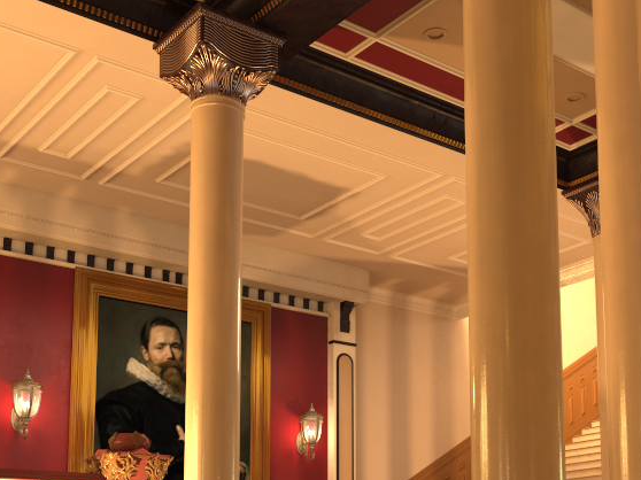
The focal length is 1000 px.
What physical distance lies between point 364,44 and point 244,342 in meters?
5.39

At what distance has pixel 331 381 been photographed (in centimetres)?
1307

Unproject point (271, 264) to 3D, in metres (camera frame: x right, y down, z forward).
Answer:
(-0.60, 0.32, 12.60)

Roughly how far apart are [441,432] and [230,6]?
8.48 meters

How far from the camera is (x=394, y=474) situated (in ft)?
44.7

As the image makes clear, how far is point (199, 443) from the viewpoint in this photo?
20.7ft

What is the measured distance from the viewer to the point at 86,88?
29.6 feet

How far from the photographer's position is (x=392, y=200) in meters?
11.2

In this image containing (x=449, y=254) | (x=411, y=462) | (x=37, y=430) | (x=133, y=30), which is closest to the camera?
(x=133, y=30)

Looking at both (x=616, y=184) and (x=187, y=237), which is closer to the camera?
(x=616, y=184)

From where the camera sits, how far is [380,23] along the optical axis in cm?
777

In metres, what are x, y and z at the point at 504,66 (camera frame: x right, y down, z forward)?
(0.69, -0.64, 3.93)

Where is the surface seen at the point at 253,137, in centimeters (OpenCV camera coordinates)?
(-63, -92, 984)

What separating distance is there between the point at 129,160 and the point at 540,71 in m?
6.92

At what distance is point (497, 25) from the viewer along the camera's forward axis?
399 cm

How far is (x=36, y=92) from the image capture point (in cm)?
904

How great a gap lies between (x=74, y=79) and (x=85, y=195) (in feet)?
8.33

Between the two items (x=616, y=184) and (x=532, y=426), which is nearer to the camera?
(x=532, y=426)

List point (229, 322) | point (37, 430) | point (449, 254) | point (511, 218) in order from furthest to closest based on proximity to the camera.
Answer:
point (449, 254) → point (37, 430) → point (229, 322) → point (511, 218)

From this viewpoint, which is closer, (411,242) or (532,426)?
(532,426)

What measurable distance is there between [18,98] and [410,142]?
137 inches

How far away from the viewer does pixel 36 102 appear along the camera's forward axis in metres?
9.28

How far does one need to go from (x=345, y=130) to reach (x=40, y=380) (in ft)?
13.9
